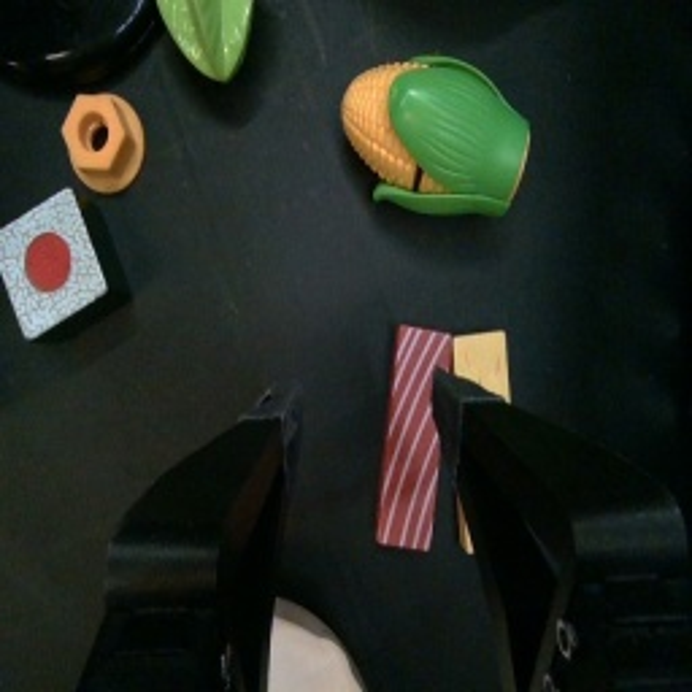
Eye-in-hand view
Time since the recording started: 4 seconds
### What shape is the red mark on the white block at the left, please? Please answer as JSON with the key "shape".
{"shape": "round"}

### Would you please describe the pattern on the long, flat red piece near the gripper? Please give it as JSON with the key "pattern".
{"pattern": "pale diagonal stripes"}

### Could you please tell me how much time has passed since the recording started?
It has been 4 seconds since the recording started.

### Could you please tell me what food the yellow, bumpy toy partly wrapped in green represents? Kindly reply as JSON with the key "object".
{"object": "corn on the cob"}

### Distance from the red-striped strip near (409,433) to the surface at (293,550)? Give it in mm. Roughly is fine.
66 mm

### Which is further into the scene, the surface at (455,131) or the surface at (223,236)?
the surface at (223,236)

